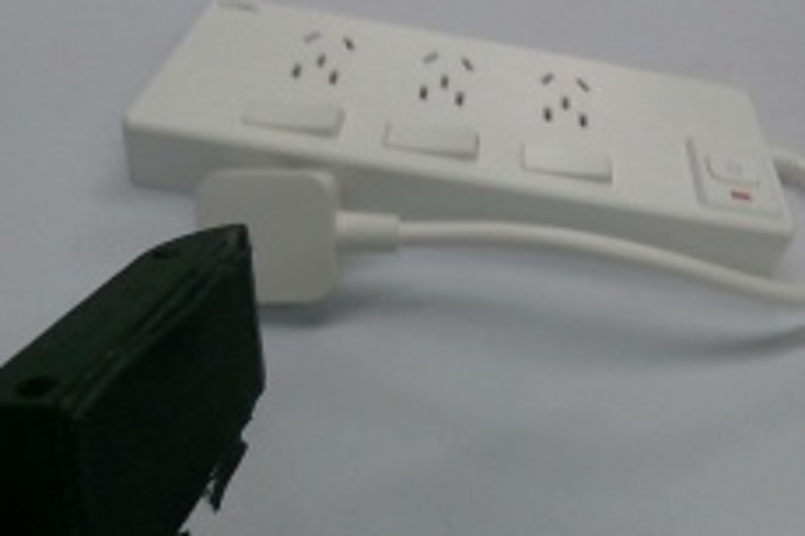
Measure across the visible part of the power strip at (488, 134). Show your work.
Physical size ≈ 20.9 cm
Edge pixels: (147, 85), (774, 176)
Size in pixels = √((774 - 147)² + (176 - 85)²) = 634 px
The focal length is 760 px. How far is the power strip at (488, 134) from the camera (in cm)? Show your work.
Distance = focal length × physical size / size in pixels = 760 × 20.9 / 634 = 25.1 cm
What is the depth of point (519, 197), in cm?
23.7
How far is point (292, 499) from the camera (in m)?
0.177
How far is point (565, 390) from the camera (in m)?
0.212
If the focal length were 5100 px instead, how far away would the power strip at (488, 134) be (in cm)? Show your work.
Distance = focal length × physical size / size in pixels = 5100 × 20.9 / 634 = 168.1 cm
